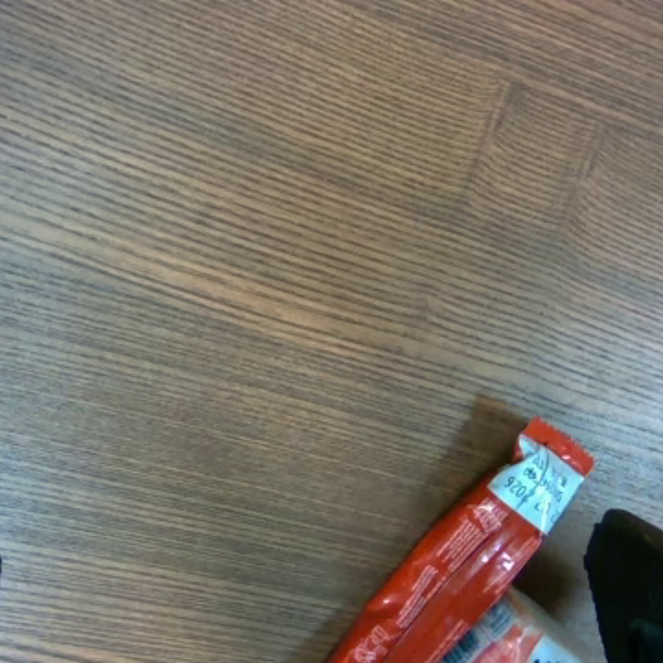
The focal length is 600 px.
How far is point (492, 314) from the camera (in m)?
0.201
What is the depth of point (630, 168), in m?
0.202
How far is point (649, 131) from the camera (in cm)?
20.1
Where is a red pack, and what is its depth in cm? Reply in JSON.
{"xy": [448, 582], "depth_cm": 19.8}
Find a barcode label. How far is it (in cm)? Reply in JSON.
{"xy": [492, 627], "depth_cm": 20.3}
